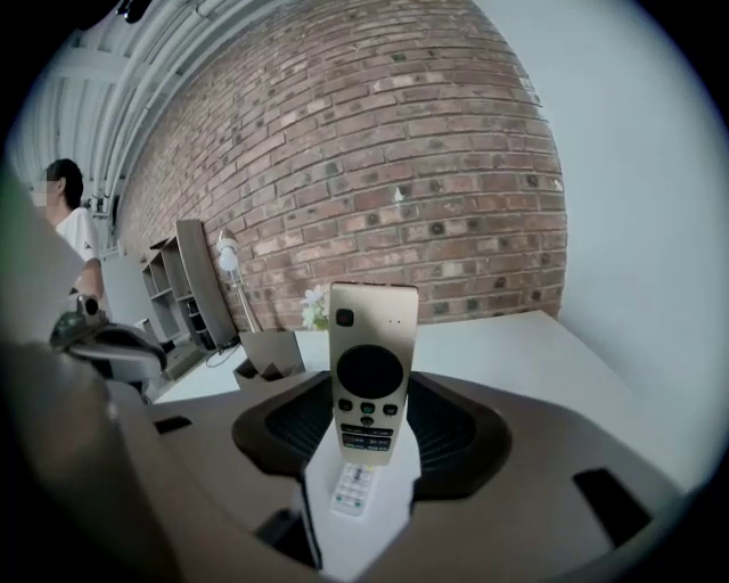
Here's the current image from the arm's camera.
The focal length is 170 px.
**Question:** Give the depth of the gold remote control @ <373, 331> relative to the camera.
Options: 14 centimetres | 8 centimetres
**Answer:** 8 centimetres

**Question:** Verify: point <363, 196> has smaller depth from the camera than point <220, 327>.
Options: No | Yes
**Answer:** Yes

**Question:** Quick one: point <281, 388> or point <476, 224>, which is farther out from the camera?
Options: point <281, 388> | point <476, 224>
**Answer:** point <476, 224>

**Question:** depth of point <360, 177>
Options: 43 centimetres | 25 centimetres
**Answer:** 43 centimetres

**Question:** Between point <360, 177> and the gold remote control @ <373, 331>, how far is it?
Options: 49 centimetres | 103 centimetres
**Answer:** 49 centimetres

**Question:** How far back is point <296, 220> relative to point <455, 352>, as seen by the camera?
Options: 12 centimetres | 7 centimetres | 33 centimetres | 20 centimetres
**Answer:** 12 centimetres

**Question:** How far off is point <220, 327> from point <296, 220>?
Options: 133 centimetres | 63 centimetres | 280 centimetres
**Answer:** 63 centimetres

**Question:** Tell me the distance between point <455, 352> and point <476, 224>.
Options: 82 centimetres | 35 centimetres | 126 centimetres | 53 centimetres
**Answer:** 35 centimetres

